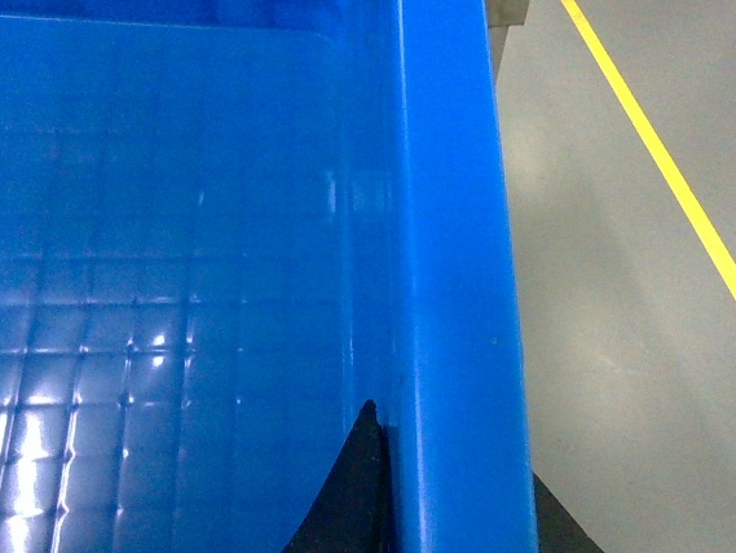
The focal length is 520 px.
[INFO] depth to pixel <701, 385>: 1226 millimetres
[INFO] pixel <329, 479> z-depth: 71 millimetres
[INFO] pixel <35, 91> z-depth: 257 millimetres
[INFO] camera-to-pixel <40, 183> distance: 245 millimetres
[INFO] pixel <466, 512> depth value: 62 millimetres
[INFO] pixel <466, 512>–pixel <40, 183> distance: 255 millimetres
